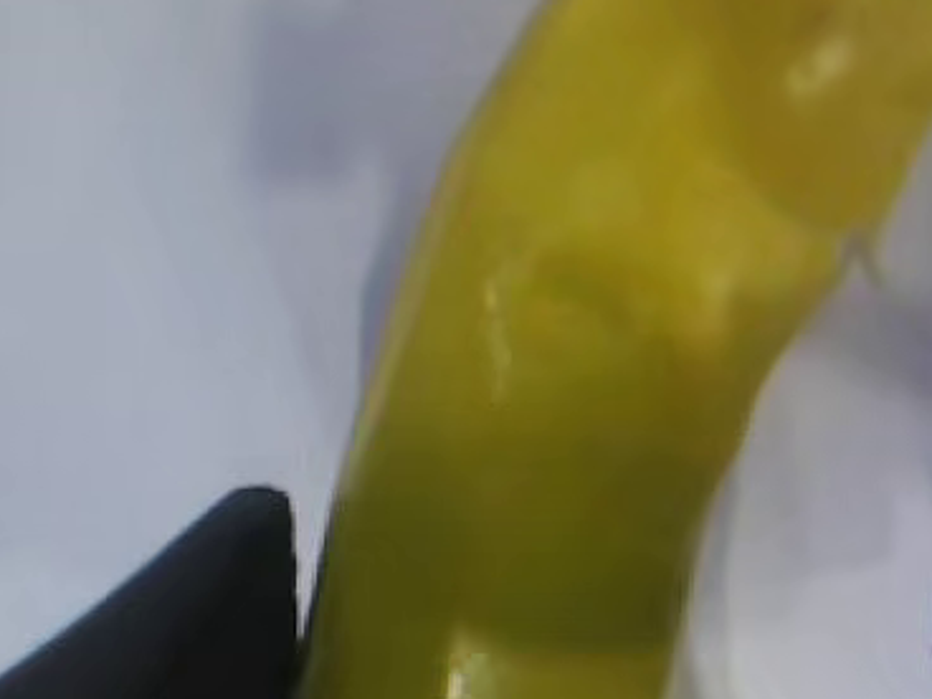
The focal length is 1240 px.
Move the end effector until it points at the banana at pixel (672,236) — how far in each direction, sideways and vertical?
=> Right by 0.2 inches, up by 1.5 inches
